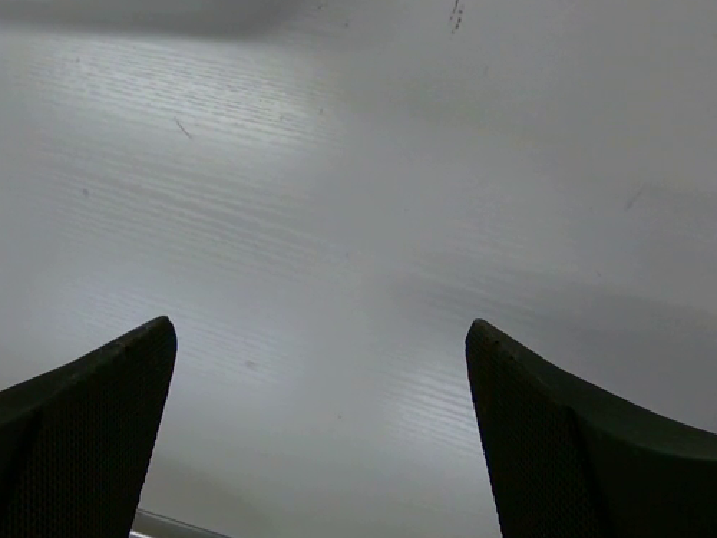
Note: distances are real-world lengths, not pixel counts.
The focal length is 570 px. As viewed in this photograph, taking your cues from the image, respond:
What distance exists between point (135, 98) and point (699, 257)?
31.9cm

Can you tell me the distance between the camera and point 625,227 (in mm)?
299

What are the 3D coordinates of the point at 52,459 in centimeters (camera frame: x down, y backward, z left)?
(3.0, -8.6, 4.8)

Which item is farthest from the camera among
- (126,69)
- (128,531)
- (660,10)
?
(126,69)

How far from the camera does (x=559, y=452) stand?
8.6cm

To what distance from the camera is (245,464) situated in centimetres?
35.0

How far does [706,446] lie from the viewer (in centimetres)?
7.1

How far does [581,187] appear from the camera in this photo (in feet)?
0.976

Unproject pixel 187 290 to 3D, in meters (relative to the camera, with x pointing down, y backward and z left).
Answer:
(0.013, -0.332, 0.102)

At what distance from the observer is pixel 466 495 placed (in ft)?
1.109

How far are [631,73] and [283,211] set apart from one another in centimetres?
19.5

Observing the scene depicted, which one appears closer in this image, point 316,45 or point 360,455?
point 316,45

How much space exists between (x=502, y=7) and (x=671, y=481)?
0.277 meters

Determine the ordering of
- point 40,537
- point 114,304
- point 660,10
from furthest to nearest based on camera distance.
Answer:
point 114,304 → point 660,10 → point 40,537

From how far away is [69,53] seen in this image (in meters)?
0.311

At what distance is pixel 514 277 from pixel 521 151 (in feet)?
0.222

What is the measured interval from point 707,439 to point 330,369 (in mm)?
266

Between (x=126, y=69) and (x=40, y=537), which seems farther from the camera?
(x=126, y=69)

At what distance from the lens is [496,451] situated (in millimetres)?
122

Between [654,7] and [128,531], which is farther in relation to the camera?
[654,7]

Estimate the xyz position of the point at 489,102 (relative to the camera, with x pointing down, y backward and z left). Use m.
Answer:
(-0.087, -0.294, -0.068)

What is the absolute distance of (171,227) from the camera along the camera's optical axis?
325 mm

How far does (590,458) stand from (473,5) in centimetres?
26.5
